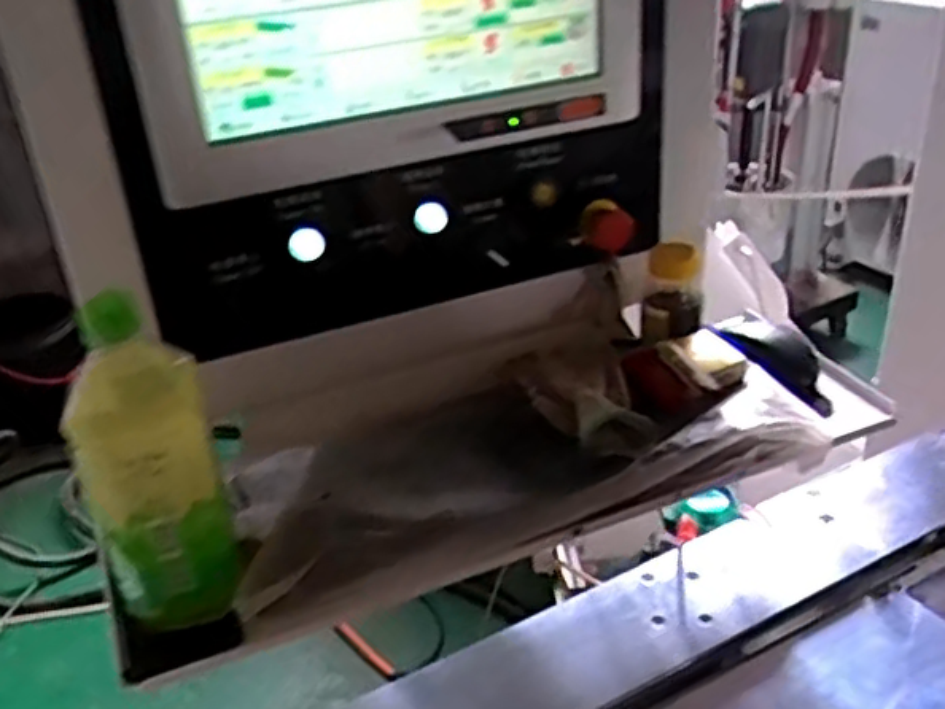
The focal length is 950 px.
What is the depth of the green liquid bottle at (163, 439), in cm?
60.8
